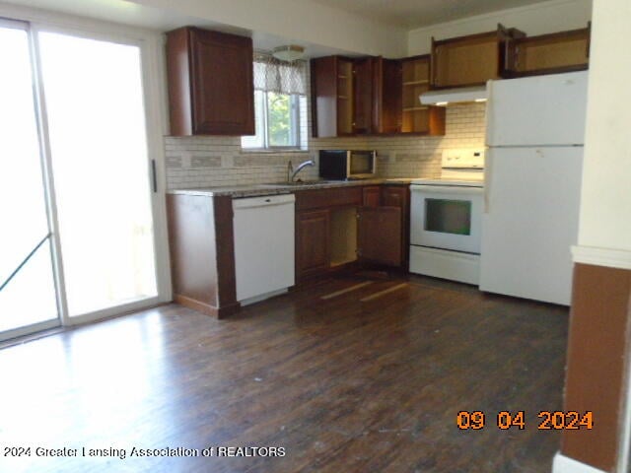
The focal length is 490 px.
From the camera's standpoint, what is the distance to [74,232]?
3555 millimetres

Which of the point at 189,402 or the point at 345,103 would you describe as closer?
the point at 189,402

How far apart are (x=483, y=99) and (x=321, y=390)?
2.96m

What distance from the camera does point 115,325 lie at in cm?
354

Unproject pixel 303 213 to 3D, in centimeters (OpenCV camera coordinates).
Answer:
(-11, -20, 428)

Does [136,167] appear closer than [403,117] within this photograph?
Yes

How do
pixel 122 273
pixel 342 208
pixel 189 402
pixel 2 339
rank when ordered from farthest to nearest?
pixel 342 208 → pixel 122 273 → pixel 2 339 → pixel 189 402

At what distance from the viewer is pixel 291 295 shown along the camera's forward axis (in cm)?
422

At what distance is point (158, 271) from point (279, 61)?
228 cm

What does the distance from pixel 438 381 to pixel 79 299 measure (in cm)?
263

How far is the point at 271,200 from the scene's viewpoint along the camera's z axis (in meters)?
3.92

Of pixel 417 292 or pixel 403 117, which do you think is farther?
pixel 403 117

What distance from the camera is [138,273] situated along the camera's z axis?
395cm

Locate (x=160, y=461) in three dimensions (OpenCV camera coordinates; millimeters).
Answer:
(-621, 901, 1955)

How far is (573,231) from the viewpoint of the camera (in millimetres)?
3580

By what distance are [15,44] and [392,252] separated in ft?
11.3

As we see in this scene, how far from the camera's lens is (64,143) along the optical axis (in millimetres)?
3455

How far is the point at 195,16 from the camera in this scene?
3385 millimetres

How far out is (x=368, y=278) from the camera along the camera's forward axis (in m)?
4.75

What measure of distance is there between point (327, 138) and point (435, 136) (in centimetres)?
113

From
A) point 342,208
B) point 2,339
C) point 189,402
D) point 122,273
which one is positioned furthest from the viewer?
point 342,208

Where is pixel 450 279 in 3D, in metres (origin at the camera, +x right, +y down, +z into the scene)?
(1.24, 0.40, 4.52)

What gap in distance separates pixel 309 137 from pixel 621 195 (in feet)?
12.4
